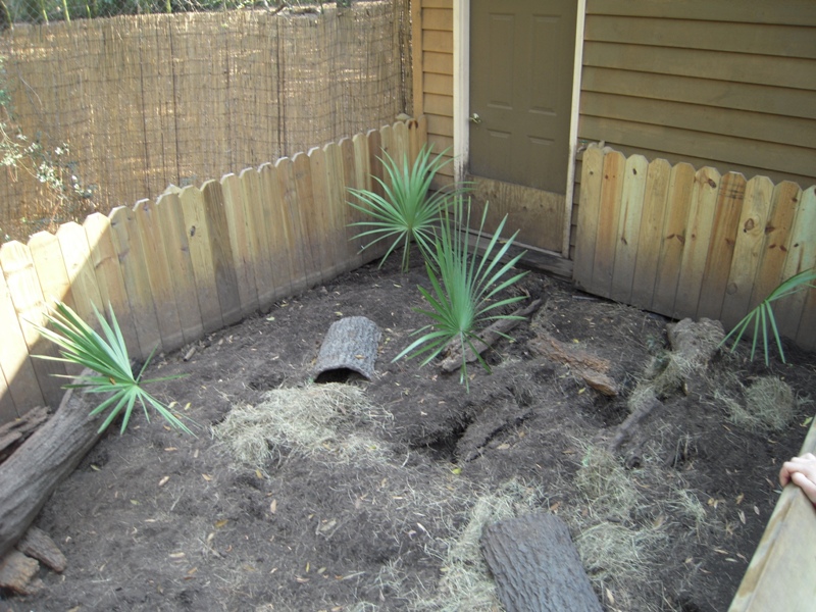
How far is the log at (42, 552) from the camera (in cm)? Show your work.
Edge pixels: (23, 536), (67, 563)
True size ≈ 21.6 cm
Apparent size = √((67 - 23)² + (563 - 536)²) = 52 px
Focal length ≈ 660 px
Distance from the camera = focal length · true size / apparent size = 660 · 21.6 / 52 = 274.2 cm
